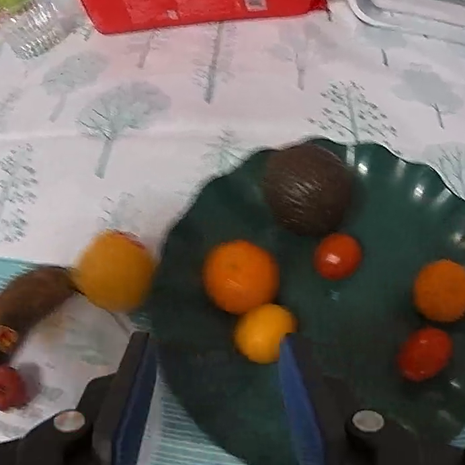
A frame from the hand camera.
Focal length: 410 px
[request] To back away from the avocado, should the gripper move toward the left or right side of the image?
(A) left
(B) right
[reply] A
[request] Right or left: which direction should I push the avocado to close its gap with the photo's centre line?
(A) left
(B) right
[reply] A
